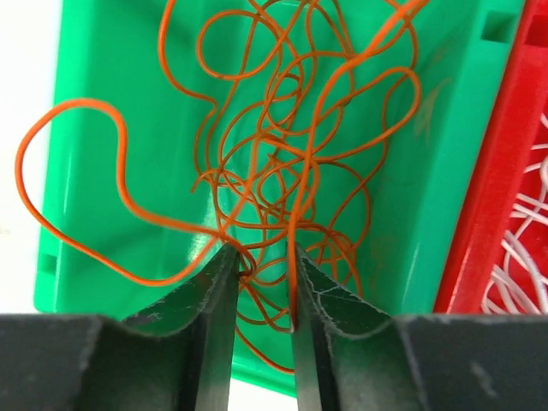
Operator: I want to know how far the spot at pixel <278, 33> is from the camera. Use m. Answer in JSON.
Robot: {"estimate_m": 0.162}
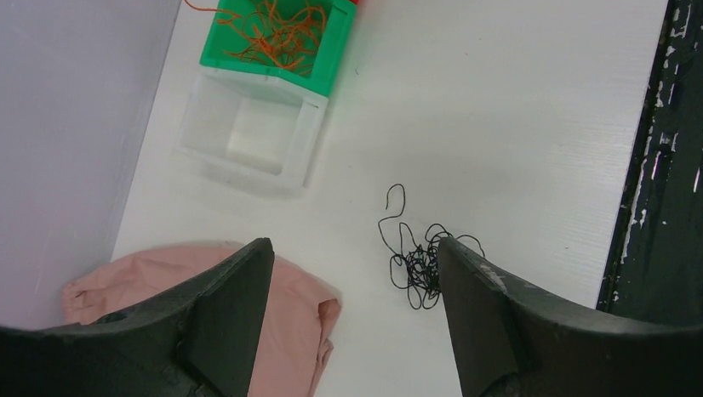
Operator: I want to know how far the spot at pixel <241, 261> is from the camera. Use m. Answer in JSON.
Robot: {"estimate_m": 0.111}
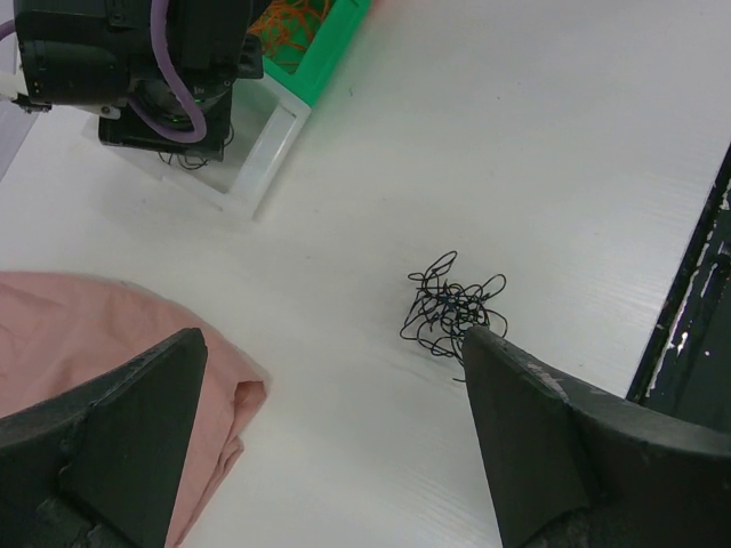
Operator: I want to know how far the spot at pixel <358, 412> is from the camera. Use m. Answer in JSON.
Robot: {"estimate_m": 0.394}
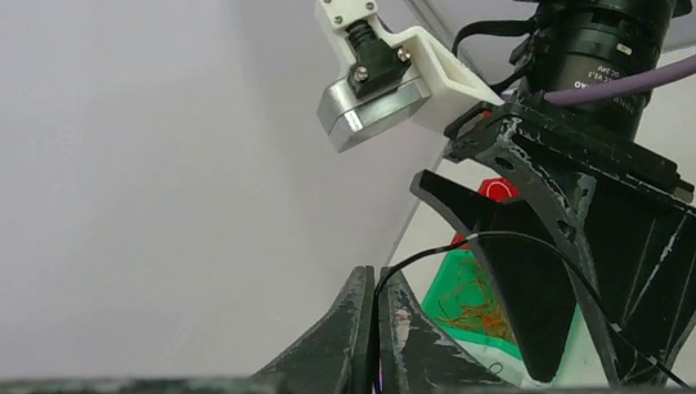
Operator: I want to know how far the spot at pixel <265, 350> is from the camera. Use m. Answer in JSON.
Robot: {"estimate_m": 0.820}
